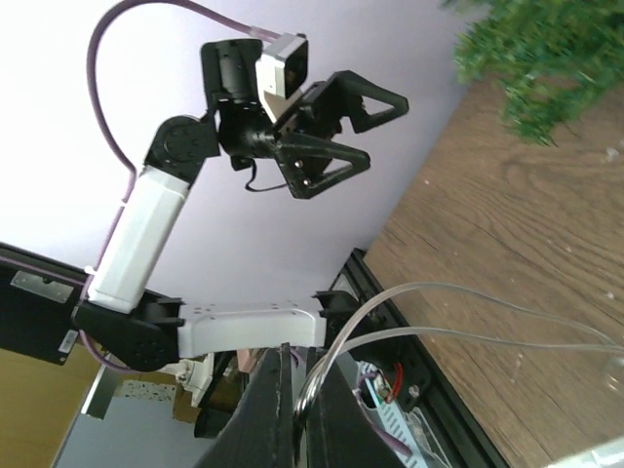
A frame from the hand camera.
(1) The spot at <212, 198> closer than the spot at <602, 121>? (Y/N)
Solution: N
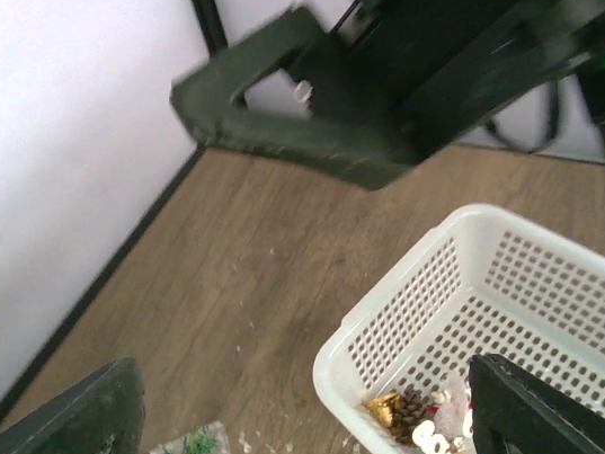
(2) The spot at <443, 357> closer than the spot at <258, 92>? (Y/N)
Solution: Y
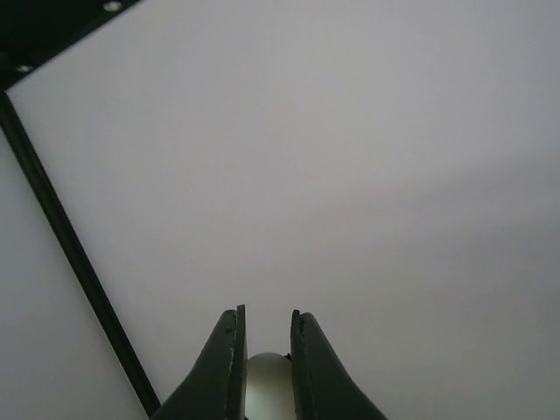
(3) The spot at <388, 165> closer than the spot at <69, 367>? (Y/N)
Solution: Y
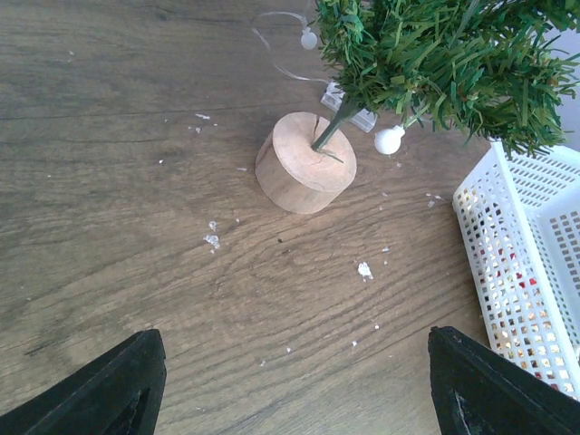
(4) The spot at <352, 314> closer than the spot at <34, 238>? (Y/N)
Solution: N
